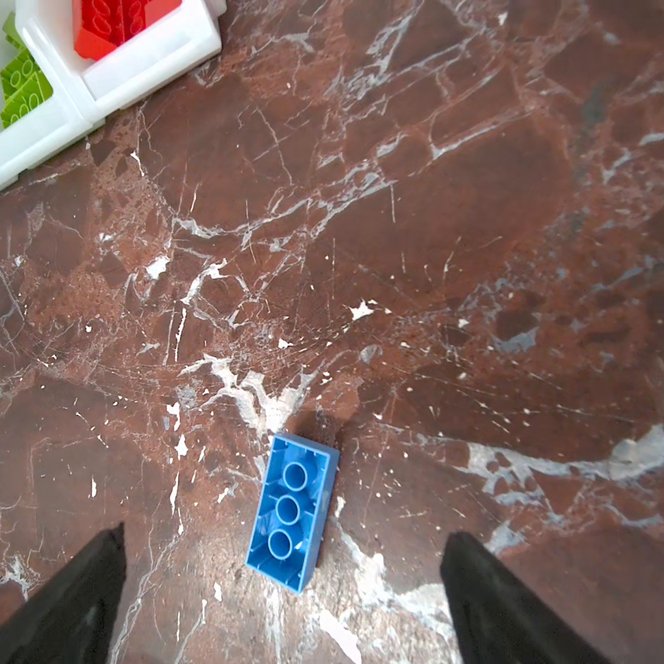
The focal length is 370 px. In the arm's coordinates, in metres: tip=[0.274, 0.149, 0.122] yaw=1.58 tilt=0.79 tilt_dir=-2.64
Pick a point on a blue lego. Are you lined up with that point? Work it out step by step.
Blue lego: at (301, 468)
Going straight down, the gripper lands at: (368, 479)
Offset right in the image ≈ -0.032 m
Offset up in the image ≈ 0.005 m
Image right, in the arm's axes = (cos(yaw), sin(yaw)) = (cos(1.58), sin(1.58)) = (-0.009, 1.000)
Image up, in the arm's axes = (-sin(yaw), cos(yaw)) = (-1.000, -0.009)
Move = offset right × image right + offset up × image up = -0.032 × (-0.009, 1.000) + 0.005 × (-1.000, -0.009) = (-0.005, -0.032) m
New position = tip + move = (0.274, 0.149) + (-0.005, -0.032) = (0.269, 0.117) m
Length of the move = √((-0.005)² + (-0.032)²) = 0.032 m
Lined up (within 0.02 m)? 0.032 ≥ 0.02, so no
